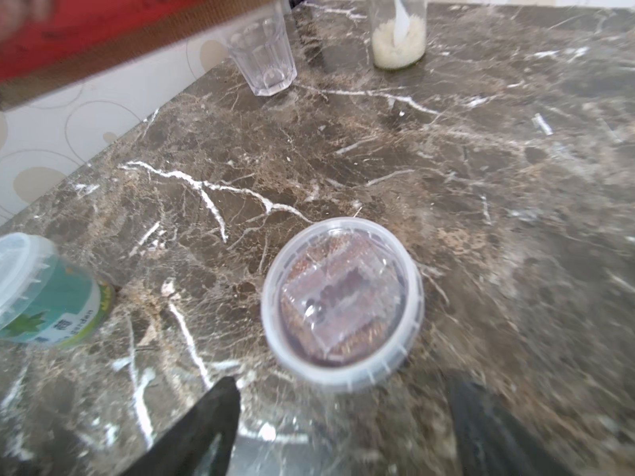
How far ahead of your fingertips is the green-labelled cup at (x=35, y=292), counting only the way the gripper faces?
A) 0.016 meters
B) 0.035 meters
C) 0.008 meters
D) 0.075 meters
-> D
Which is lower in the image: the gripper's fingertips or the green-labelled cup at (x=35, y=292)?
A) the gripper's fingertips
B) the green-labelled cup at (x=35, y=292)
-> A
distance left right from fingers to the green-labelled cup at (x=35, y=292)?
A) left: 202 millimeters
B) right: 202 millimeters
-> A
